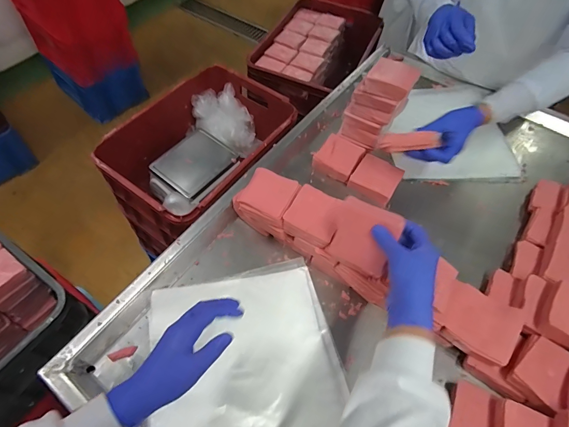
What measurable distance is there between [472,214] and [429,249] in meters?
0.360

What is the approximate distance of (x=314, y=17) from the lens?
4.541ft

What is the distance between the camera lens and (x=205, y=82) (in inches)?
43.66

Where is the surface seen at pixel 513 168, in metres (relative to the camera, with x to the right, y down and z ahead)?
(0.521, -0.103, 0.827)

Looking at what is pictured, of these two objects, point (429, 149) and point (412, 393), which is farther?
point (429, 149)

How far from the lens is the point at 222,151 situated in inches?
39.45

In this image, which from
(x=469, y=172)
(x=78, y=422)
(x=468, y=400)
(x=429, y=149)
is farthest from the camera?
(x=469, y=172)

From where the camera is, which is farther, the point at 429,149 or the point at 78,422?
the point at 429,149

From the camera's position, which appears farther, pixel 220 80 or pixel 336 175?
pixel 220 80

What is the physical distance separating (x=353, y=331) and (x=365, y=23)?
4.273ft

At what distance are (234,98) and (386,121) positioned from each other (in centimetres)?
56.8

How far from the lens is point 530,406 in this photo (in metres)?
0.522

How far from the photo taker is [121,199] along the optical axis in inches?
37.71

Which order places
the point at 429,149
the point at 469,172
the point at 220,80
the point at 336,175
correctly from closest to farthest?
the point at 429,149, the point at 336,175, the point at 469,172, the point at 220,80

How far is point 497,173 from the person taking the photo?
82.9 cm

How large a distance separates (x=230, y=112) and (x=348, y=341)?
818 mm

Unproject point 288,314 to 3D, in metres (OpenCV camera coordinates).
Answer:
(0.005, 0.175, 0.599)

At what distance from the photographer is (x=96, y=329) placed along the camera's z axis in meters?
0.548

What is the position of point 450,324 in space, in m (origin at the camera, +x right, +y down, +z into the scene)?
(0.262, 0.176, 0.570)

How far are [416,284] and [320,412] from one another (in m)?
0.252

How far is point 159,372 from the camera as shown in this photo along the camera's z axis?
1.251 feet

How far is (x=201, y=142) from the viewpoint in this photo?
1.000 meters

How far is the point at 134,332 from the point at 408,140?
1.992ft
